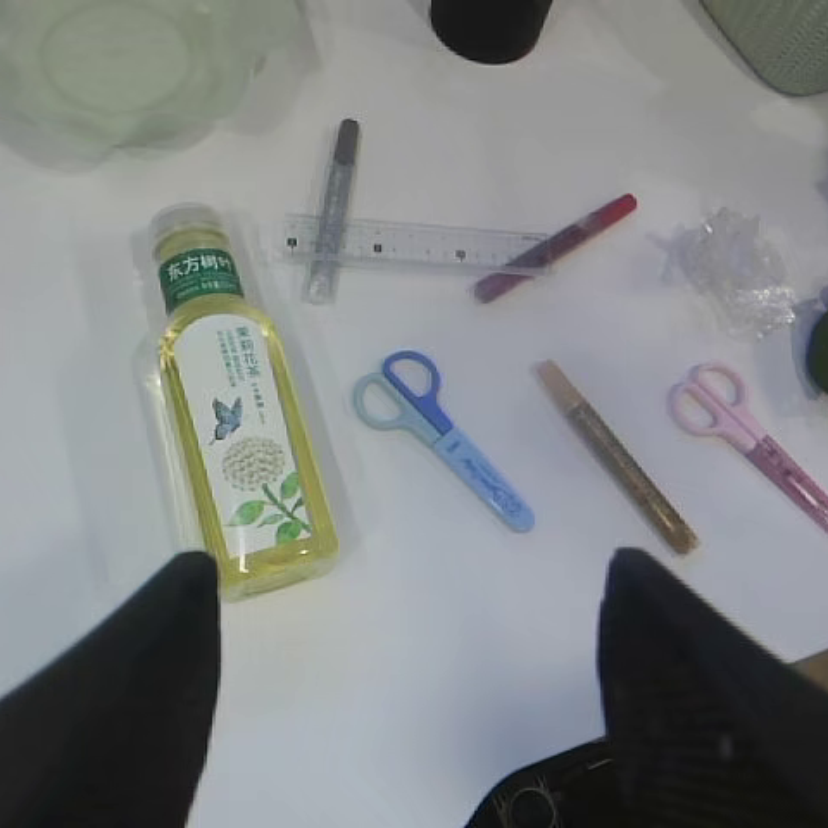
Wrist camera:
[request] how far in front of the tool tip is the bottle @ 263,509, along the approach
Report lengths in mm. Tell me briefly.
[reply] 232mm or so.
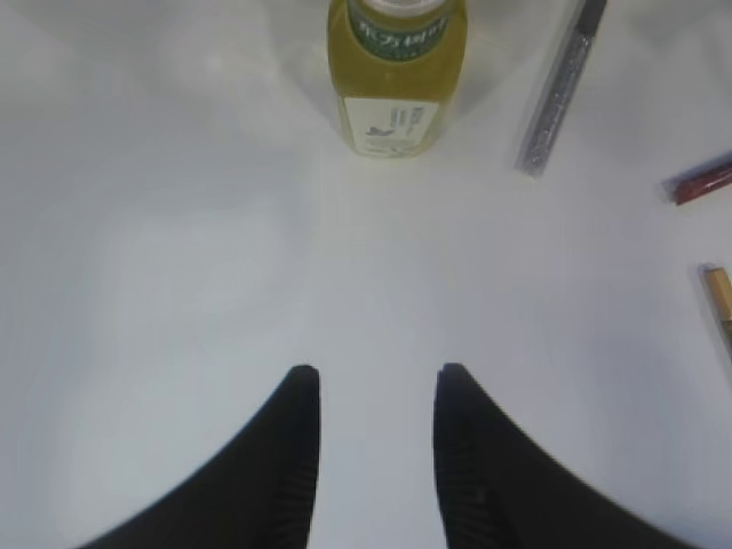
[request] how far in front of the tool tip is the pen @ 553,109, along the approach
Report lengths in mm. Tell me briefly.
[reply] 279mm or so.
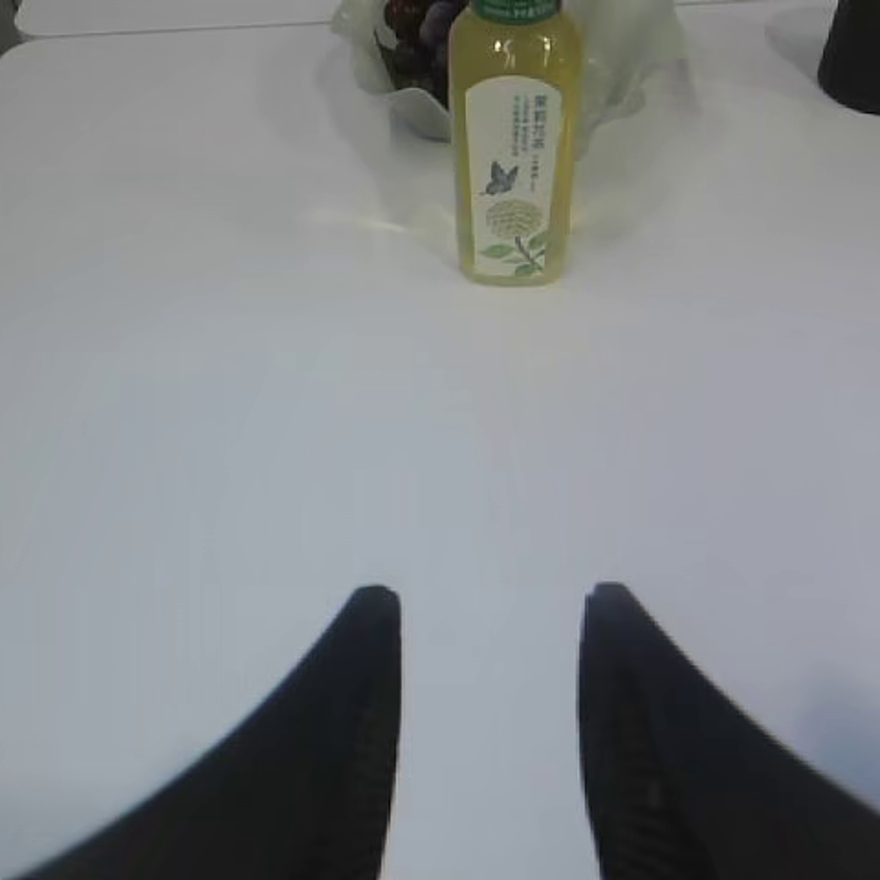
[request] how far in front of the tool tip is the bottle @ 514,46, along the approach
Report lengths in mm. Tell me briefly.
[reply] 324mm or so.
